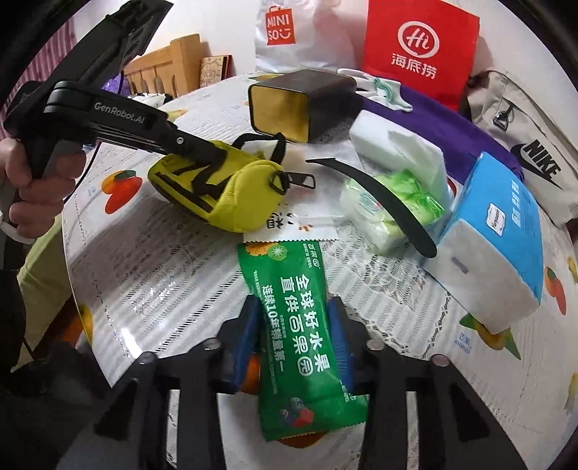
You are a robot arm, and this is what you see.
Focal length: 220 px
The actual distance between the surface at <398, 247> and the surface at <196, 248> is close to 14.5 cm.
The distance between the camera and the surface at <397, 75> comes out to 32.4 cm.
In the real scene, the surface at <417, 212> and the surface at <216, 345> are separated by 15.0 cm, point to point.
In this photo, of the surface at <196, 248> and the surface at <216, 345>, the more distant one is the surface at <196, 248>.
